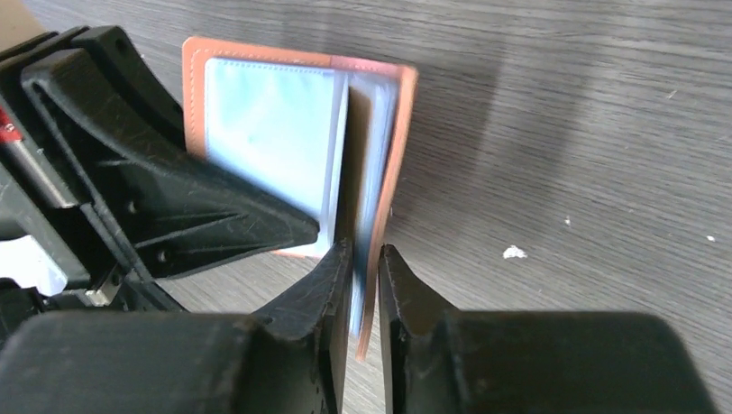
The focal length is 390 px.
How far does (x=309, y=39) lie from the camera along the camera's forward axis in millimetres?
212

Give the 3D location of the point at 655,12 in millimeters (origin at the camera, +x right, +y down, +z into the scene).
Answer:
(96, -64, 126)

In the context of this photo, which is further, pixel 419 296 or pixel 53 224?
pixel 53 224

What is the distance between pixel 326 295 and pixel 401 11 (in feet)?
0.466

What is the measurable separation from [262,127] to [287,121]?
1.1 cm

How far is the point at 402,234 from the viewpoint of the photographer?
0.206m

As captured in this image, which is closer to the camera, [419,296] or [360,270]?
[419,296]

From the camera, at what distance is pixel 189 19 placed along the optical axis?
0.876 ft

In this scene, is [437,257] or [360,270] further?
[437,257]

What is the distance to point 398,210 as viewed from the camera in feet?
0.670

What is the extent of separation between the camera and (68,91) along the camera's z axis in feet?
0.417

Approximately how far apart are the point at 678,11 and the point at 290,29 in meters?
0.175

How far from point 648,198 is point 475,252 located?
7.2cm

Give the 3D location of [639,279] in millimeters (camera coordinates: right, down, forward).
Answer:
(105, 28, 146)

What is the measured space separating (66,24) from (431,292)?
18.23 inches

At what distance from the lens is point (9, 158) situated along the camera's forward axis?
0.133m

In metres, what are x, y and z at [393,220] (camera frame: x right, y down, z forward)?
(0.015, 0.007, 0.207)

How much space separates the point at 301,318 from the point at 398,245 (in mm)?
137

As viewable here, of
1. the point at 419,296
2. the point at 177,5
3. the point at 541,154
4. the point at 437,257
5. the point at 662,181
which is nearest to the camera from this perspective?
the point at 419,296

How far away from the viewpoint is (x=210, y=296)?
1.108ft

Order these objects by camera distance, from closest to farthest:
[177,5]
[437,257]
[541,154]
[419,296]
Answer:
[419,296]
[541,154]
[437,257]
[177,5]

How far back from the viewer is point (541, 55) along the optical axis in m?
0.149

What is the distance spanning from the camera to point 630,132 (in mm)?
138
